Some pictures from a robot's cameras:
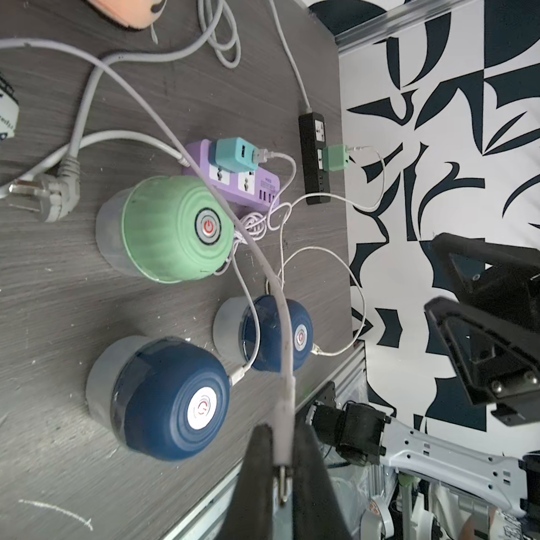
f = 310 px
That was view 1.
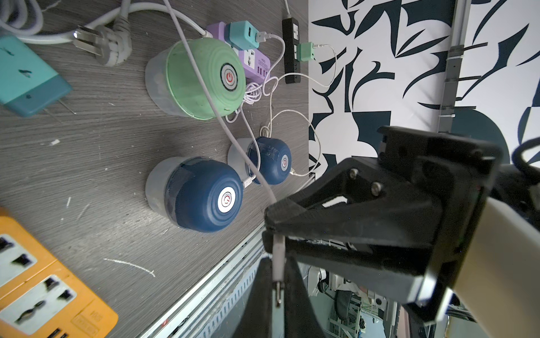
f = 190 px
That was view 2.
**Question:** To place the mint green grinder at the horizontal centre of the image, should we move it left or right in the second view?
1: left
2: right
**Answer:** 2

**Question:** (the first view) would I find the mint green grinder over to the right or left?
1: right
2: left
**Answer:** 2

